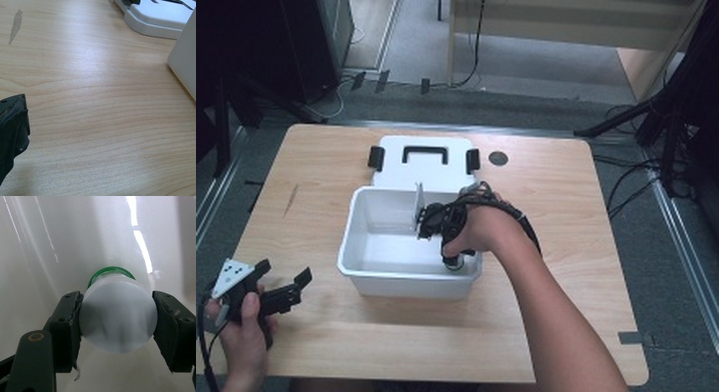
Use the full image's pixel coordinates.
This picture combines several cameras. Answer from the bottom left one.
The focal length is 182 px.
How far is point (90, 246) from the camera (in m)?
0.153
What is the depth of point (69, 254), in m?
0.154
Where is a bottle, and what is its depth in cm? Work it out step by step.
Pixel: (117, 317)
Edge pixels: (83, 297), (156, 326)
Apparent size = √((156 - 83)² + (326 - 297)²) = 79 px
Actual size ≈ 3.9 cm
Depth = focal length × actual size / apparent size = 182 × 3.9 / 79 = 9.0 cm
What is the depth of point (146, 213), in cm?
14.6
